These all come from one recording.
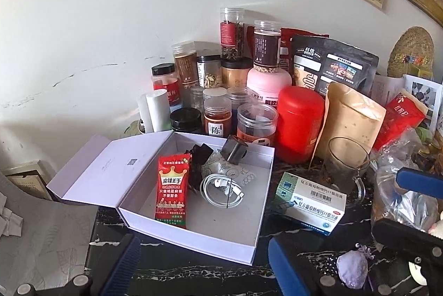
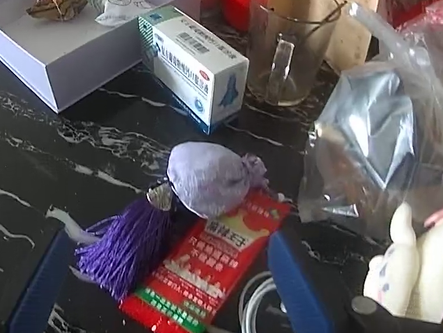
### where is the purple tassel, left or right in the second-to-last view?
Right

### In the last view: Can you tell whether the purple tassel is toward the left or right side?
Left

